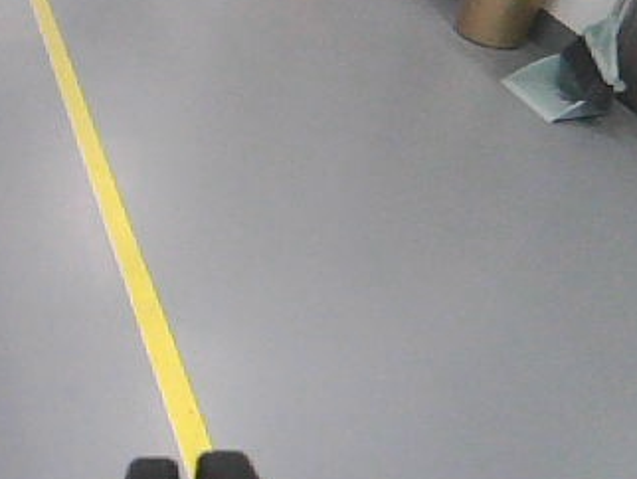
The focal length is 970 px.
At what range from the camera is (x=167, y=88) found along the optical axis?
2525mm

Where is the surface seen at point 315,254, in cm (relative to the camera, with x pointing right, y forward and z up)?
(-0.7, 203.8, -3.1)

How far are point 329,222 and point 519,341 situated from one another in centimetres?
47.4

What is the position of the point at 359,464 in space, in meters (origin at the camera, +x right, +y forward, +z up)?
(0.063, 1.553, -0.355)

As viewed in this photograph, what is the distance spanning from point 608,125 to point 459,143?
572mm

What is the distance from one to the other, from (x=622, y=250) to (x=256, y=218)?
86.4cm

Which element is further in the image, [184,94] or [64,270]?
[184,94]

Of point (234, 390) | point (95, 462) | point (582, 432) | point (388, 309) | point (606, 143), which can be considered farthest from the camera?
point (606, 143)

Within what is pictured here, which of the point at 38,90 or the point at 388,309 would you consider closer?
the point at 388,309

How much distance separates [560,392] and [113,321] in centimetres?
82.0

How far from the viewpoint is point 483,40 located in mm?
3332

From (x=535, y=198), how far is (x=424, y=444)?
101.1cm

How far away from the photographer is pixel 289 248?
6.657 feet

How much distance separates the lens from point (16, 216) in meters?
1.888

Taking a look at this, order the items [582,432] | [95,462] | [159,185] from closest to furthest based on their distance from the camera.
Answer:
[95,462] < [582,432] < [159,185]

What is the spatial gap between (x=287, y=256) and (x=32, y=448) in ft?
2.480

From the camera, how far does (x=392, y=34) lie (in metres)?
3.226

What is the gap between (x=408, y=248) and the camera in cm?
214.4

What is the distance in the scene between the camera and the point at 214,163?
2257mm

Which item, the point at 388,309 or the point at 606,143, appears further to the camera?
the point at 606,143

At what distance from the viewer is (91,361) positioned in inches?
62.79

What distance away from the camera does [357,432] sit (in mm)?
1615

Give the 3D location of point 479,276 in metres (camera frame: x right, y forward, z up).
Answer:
(0.334, 2.119, -0.078)
